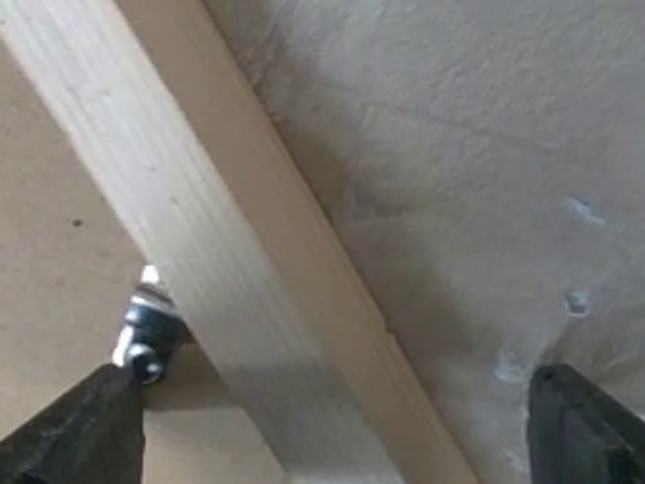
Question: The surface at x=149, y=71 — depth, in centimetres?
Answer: 12.1 centimetres

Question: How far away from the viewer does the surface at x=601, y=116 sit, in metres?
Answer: 0.131 metres

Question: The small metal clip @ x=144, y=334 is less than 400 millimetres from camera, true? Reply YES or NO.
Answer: YES

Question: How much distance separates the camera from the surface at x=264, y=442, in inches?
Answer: 6.0 inches

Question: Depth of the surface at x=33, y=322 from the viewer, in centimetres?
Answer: 15.2 centimetres

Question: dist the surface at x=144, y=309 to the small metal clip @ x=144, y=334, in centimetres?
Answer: 0.4 centimetres

